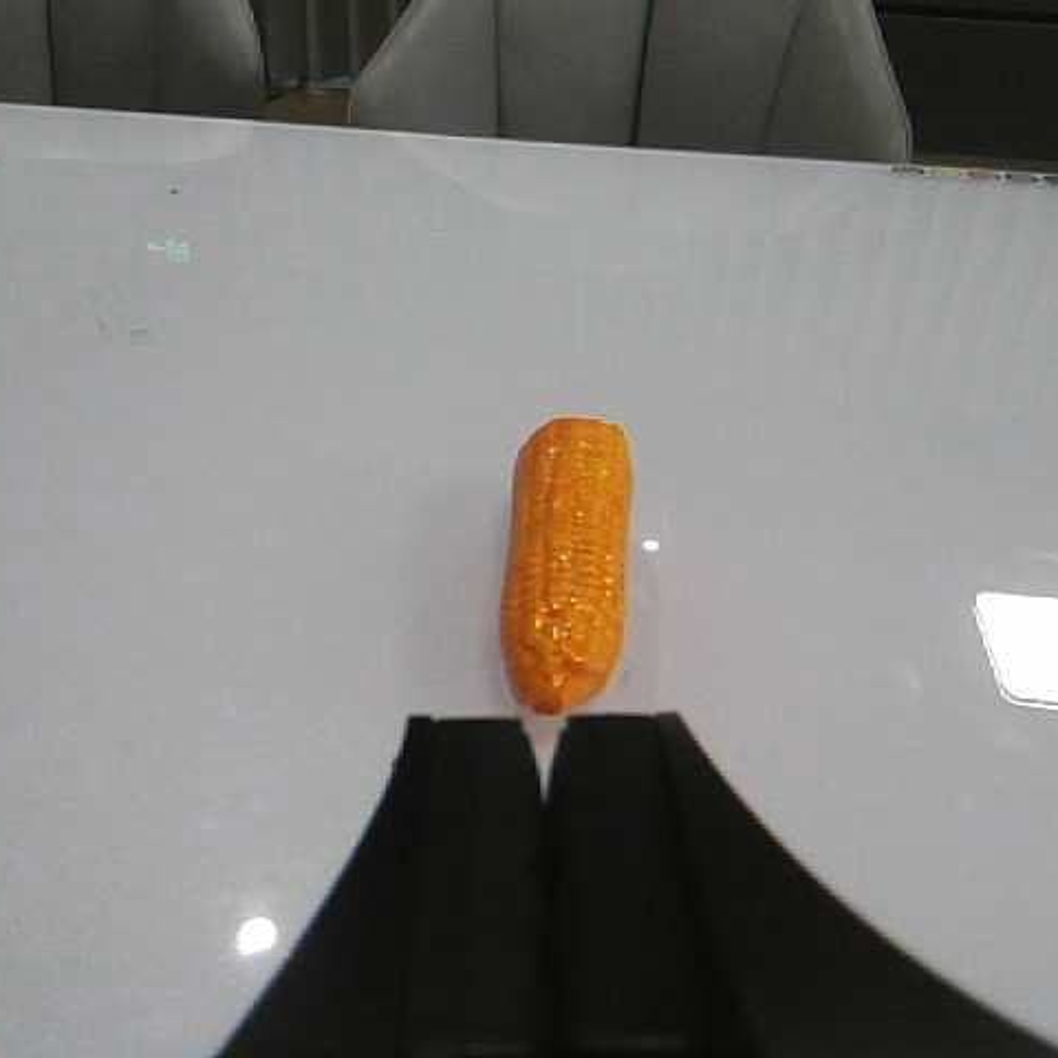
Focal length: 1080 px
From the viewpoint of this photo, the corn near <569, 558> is 33.7 centimeters away.
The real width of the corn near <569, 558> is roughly 3.8 centimeters.
